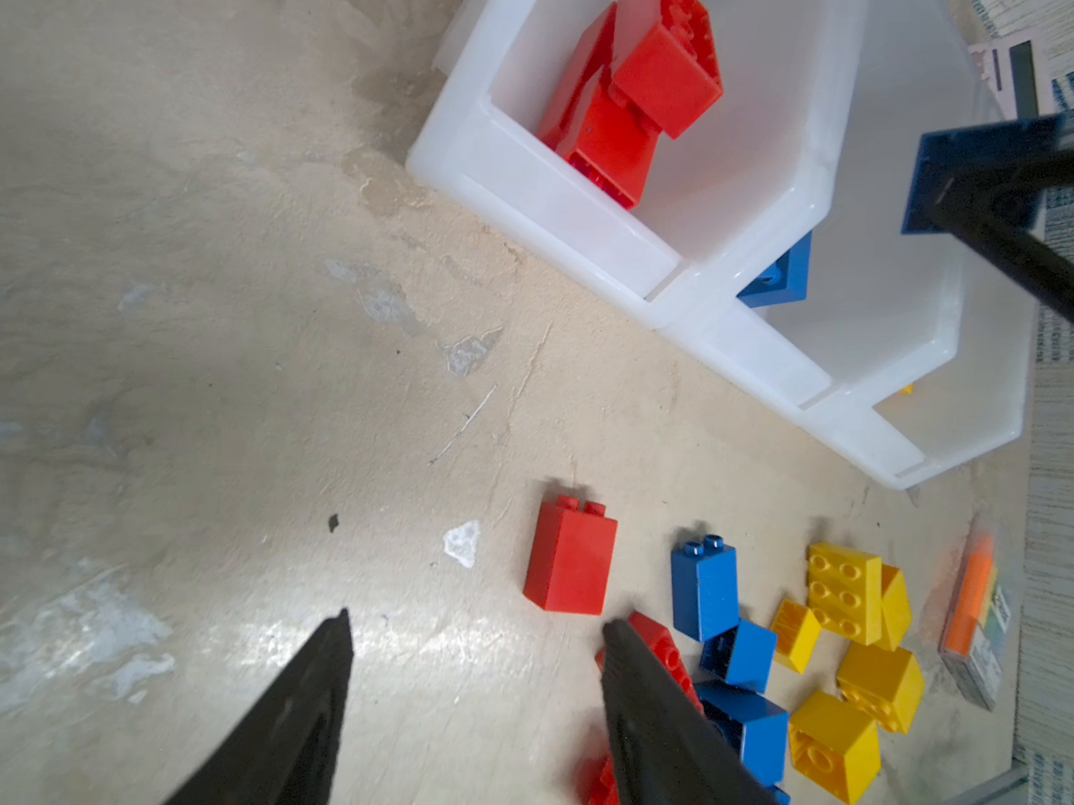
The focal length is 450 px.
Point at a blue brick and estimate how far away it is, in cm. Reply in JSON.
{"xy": [749, 719], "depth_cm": 22.0}
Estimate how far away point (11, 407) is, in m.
0.119
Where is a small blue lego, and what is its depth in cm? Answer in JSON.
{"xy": [704, 563], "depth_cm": 22.7}
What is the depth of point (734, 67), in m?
0.193
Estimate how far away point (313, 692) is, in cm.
7.5
